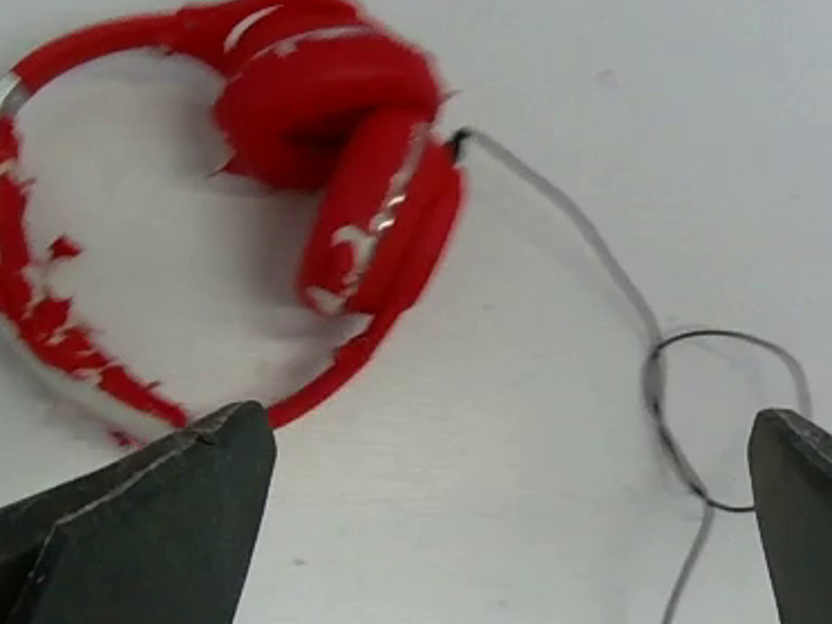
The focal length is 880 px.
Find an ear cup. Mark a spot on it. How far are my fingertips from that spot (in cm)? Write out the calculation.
Where the fingertips would meet: at (506, 427), depth: about 14.9 cm
Ear cup: at (383, 220), depth: about 33.0 cm
Forward = object depth - fingertip depth = 33.0 - 14.9 = 18.1 cm
Right of the fingertips: about -5.3 cm
Down from the fingertips: about -5.7 cm
Distance = sqrt(forward^2 + right^2 + down^2) = sqrt(18.1^2 + (-5.3)^2 + (-5.7)^2) = 19.7 cm
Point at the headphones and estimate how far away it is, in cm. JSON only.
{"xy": [327, 106], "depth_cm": 33.1}
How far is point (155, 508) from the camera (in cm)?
10.9
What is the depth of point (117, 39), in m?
0.337
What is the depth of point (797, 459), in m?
0.121
